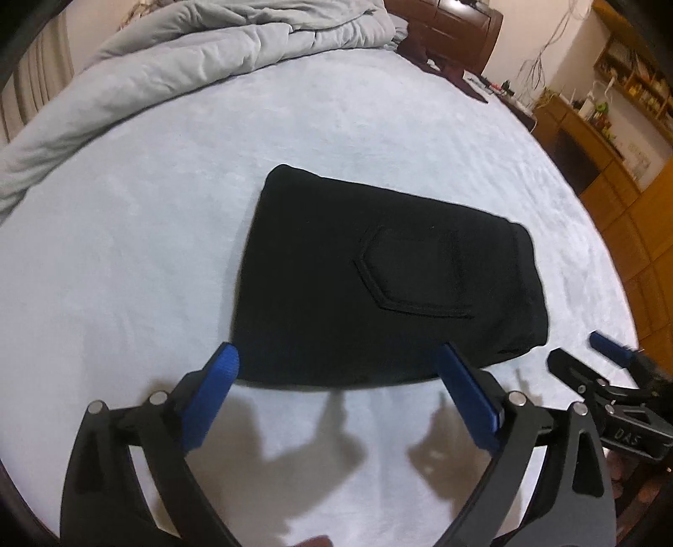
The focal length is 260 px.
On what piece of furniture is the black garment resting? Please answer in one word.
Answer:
Bed
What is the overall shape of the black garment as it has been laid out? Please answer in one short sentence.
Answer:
It forms a roughly rectangular shape.
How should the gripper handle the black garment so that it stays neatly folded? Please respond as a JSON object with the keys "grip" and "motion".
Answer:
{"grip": "gently pinch all folded layers together", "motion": "lift slowly and keep it level"}
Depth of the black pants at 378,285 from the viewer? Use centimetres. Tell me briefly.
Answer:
The distance from the camera to the black pants at 378,285 is 21 cm.
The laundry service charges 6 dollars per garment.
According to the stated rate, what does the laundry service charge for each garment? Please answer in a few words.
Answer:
6 dollars per garment
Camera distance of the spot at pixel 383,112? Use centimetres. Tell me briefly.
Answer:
Along the camera's viewing axis, the spot at pixel 383,112 is 45 cm out.
